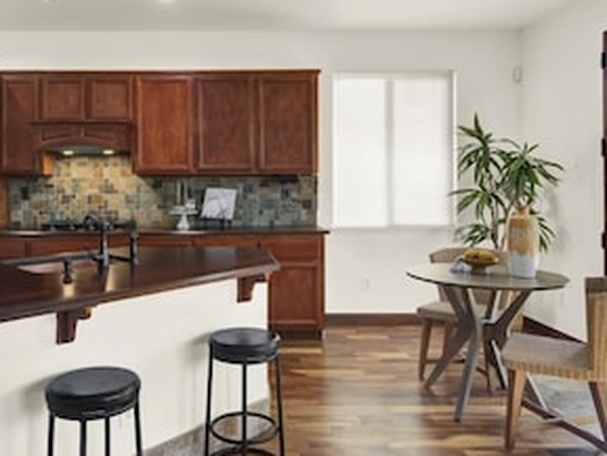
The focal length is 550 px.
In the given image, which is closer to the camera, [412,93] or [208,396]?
[208,396]

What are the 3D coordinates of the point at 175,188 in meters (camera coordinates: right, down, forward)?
(-1.23, -0.38, 5.03)

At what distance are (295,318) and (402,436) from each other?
5.83 feet

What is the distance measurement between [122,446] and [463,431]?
1803 mm

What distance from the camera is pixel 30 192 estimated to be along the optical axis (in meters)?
4.83

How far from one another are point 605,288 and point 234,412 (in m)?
2.09

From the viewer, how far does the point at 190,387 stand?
2.61 metres

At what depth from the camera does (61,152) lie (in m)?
4.75

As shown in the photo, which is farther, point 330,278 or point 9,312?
point 330,278

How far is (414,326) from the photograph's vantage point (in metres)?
5.32

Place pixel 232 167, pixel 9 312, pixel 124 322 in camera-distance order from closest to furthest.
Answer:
pixel 9 312 → pixel 124 322 → pixel 232 167

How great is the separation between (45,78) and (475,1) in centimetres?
362

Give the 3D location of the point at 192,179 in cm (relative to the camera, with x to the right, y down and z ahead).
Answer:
(-107, -46, 503)

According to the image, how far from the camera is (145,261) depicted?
279 centimetres

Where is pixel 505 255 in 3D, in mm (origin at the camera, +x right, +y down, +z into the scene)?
(1284, 159, 3880)

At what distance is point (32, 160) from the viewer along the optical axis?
4561 mm

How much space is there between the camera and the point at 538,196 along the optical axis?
202 inches

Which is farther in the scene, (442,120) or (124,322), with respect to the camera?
(442,120)

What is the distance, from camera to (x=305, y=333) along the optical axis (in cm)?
478

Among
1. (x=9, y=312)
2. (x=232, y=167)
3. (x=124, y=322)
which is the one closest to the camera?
(x=9, y=312)

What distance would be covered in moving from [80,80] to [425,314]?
3374 millimetres

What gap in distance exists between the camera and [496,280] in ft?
10.6

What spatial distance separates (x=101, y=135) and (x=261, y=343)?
3.00 metres
